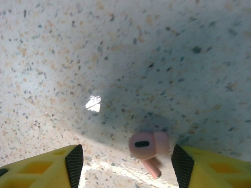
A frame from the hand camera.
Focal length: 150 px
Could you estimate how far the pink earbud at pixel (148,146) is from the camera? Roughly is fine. 9 cm.
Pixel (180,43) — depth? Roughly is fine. 7 cm.
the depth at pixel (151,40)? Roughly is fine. 8 cm.
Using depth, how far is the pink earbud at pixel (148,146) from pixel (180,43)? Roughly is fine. 6 cm.
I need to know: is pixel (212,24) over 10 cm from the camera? No.
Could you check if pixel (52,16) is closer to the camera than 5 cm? No.
